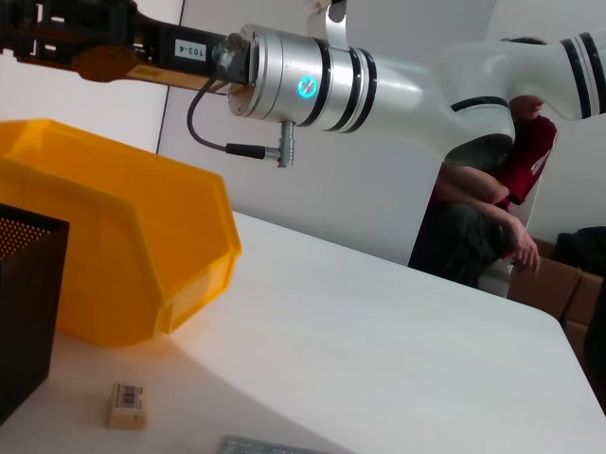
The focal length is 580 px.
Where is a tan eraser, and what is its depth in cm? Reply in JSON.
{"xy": [129, 397], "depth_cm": 36.3}
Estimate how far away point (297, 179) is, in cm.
83.6
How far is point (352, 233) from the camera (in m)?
0.839
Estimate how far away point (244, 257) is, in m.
0.675
